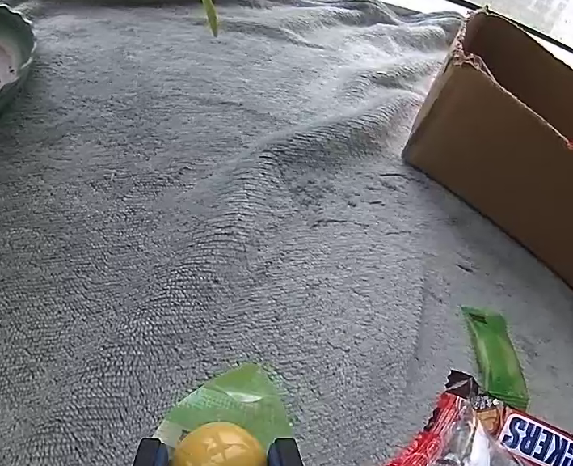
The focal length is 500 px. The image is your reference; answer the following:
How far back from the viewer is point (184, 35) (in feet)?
0.878

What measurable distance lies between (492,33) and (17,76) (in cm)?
30.8

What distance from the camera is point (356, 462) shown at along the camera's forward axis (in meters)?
0.133

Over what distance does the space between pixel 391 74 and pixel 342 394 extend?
22.2cm

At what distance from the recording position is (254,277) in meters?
0.165

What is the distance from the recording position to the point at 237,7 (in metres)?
0.316

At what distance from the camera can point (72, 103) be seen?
0.198 meters

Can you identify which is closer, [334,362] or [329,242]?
[334,362]

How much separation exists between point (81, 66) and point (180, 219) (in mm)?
110

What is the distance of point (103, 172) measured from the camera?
176mm

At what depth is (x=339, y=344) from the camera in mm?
159

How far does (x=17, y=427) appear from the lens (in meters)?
0.107

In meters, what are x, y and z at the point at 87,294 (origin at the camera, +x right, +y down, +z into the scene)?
(-0.060, 0.018, 0.141)

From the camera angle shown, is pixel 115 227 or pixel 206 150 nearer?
pixel 115 227

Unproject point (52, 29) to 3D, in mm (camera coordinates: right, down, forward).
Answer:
(-122, -118, 237)

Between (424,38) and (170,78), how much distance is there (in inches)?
9.54

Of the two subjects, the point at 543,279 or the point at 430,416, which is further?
the point at 543,279

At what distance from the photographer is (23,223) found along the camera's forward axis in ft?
0.493

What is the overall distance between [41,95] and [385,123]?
0.548 ft

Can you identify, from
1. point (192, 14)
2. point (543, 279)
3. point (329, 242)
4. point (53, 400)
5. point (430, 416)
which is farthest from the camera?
point (192, 14)

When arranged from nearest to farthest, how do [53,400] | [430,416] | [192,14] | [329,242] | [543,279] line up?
[53,400], [430,416], [329,242], [543,279], [192,14]

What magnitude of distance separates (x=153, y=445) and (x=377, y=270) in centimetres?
11.2

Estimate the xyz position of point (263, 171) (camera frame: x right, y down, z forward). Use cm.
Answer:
(-0.9, -2.4, 19.6)
